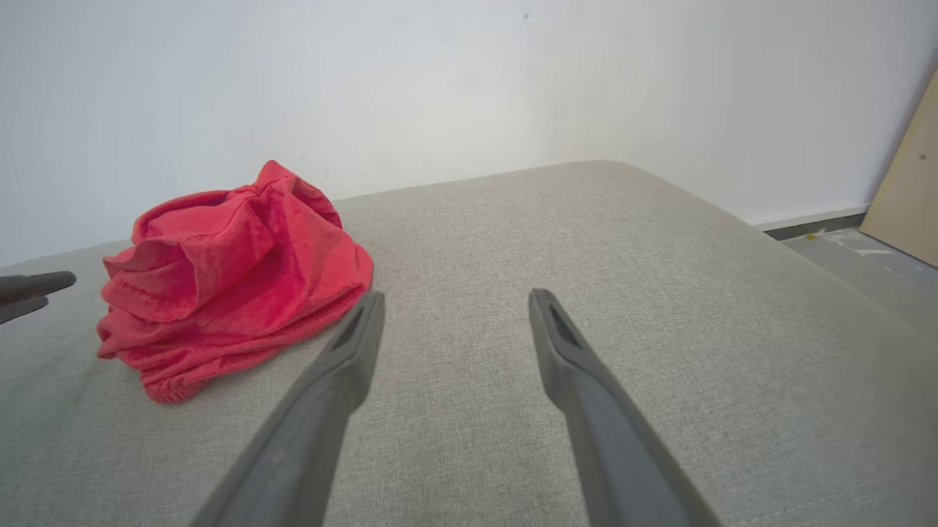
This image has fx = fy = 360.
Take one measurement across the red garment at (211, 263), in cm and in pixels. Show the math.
True size ≈ 12.8 cm
Edges: (177, 198), (262, 360)
Apparent size = √((262 − 177)² + (360 − 198)²) = 183 px
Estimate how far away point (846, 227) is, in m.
0.853
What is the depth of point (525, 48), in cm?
57.9
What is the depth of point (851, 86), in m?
0.676
